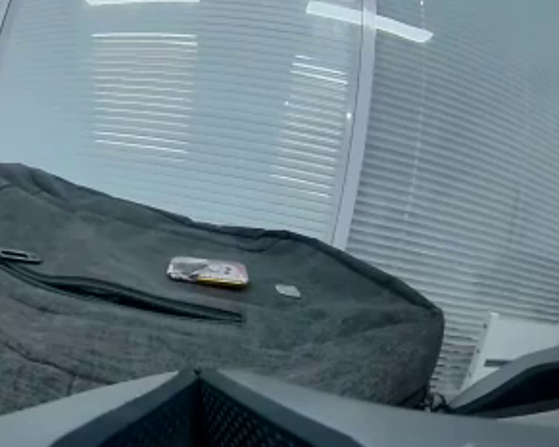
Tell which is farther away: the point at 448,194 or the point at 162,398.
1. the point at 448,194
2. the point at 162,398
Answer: 1. the point at 448,194
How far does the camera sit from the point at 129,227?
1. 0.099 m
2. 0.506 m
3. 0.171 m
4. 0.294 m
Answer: 4. 0.294 m
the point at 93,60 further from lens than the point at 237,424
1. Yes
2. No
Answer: 1. Yes
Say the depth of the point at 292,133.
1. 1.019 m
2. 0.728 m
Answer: 2. 0.728 m
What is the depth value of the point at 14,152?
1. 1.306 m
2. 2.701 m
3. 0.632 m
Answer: 3. 0.632 m
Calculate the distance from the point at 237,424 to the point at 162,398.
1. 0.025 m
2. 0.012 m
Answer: 1. 0.025 m
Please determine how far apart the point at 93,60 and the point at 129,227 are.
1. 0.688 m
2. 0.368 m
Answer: 1. 0.688 m
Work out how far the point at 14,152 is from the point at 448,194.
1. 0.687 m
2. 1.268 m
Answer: 2. 1.268 m
